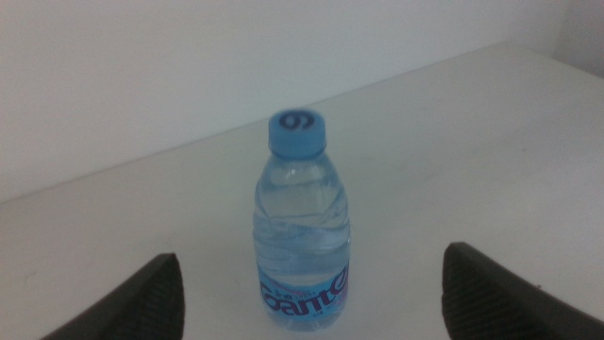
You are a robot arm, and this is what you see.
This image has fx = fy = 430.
Please estimate the fingertips' distance from the blue cap. Report lengths in mm. No need to be exact. 105
Distance between end-effector fingertips and the bottle, in mm? No need to be exact. 133
